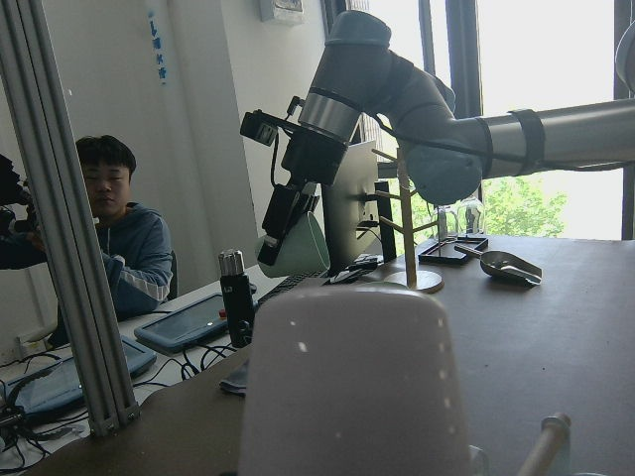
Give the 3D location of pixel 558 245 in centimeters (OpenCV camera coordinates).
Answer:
(66.4, 1.3, 127.6)

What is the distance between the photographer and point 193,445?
2.093 ft

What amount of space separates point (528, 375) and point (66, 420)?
868mm

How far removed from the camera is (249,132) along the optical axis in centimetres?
59.4

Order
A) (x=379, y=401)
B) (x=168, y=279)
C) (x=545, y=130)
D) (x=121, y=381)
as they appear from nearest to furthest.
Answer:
(x=379, y=401) → (x=545, y=130) → (x=121, y=381) → (x=168, y=279)

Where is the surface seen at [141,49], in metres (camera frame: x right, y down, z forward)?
(-0.892, -0.969, 2.328)

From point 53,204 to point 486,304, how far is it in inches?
31.70

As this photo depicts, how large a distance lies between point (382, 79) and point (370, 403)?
1.714 ft

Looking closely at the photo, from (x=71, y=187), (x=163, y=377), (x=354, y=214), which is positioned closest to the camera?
(x=71, y=187)

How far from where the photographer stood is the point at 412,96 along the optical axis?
551 millimetres

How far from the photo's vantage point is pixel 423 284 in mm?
1105

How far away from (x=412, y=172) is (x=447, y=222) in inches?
36.40

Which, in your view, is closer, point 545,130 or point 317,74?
point 545,130

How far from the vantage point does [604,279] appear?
1.008m

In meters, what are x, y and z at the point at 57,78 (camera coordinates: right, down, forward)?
(-0.336, -0.209, 0.592)

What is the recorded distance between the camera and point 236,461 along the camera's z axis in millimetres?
595

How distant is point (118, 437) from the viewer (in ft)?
2.216

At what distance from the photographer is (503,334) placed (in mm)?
828

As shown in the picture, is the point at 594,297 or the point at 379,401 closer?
the point at 379,401

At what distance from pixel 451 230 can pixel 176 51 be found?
1.708m

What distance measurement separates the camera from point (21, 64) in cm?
56.6

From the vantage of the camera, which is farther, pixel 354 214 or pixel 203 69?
pixel 203 69

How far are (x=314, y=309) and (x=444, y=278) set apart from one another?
112.1 cm
